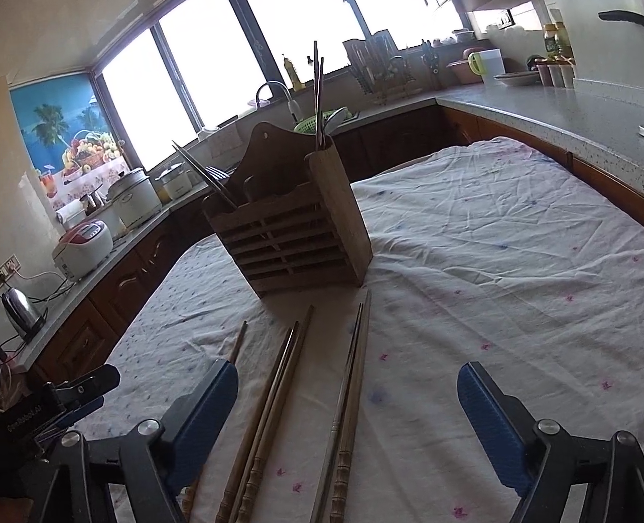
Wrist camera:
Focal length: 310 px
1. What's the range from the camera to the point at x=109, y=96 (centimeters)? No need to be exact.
Approximately 177 centimetres.
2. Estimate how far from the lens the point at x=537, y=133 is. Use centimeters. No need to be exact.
Approximately 37 centimetres.
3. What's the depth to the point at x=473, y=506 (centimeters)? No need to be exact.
The depth is 10 centimetres.
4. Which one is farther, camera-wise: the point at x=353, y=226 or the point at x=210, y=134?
The point at x=210, y=134 is more distant.
